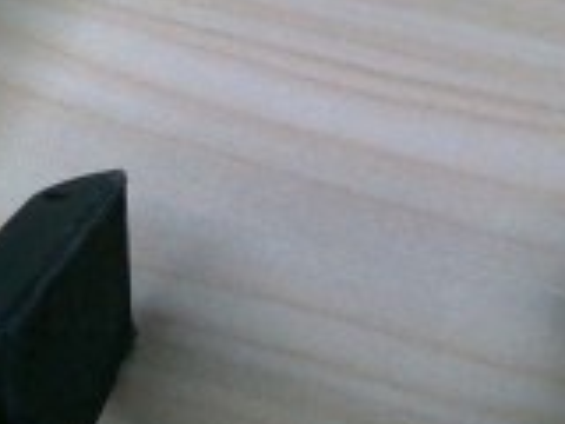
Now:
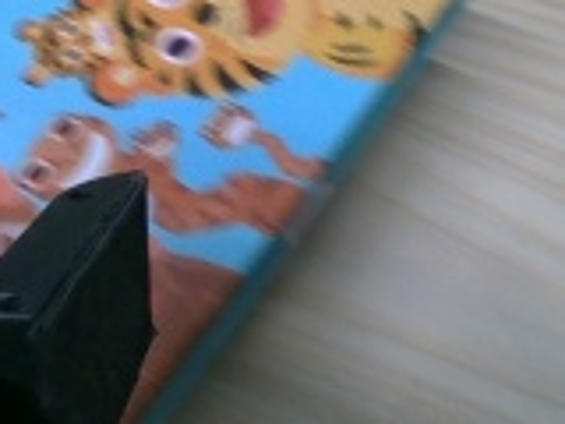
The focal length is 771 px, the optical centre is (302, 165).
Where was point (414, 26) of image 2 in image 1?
out of view
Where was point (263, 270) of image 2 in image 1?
out of view
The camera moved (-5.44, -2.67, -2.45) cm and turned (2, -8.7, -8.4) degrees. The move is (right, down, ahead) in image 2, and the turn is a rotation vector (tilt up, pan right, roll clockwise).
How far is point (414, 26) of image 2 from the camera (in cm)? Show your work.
In image 1: out of view, so can't triangulate
Depth ≈ 14.4 cm
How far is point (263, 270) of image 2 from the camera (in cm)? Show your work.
In image 1: out of view, so can't triangulate
Depth ≈ 12.4 cm
